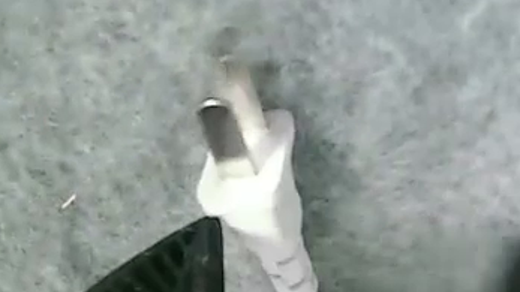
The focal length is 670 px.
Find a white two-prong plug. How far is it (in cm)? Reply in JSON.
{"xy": [248, 183], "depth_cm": 11.3}
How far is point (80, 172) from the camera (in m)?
0.145
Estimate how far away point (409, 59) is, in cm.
11.8
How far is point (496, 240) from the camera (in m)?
0.132
